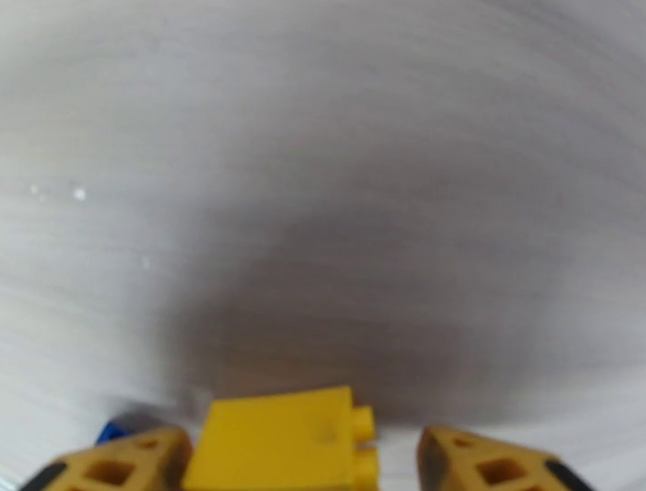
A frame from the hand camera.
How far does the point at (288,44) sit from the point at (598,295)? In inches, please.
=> 4.1
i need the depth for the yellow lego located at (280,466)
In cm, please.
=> 6.9
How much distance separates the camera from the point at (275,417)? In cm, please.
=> 8.5
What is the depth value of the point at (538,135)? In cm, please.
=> 7.3
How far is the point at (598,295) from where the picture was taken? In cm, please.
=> 8.6
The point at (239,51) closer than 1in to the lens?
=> no
